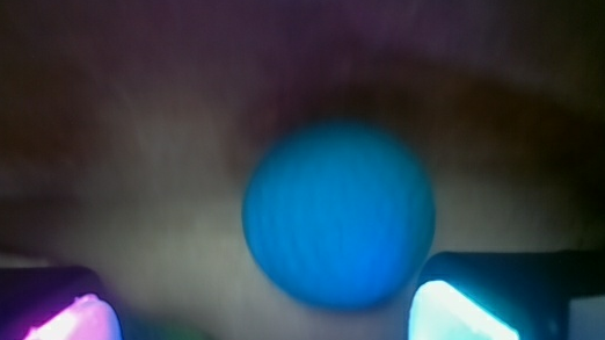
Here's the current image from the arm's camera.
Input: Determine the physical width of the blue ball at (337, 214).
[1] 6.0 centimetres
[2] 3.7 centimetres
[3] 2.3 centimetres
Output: [2] 3.7 centimetres
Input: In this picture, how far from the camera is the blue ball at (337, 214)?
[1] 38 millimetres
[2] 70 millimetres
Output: [2] 70 millimetres
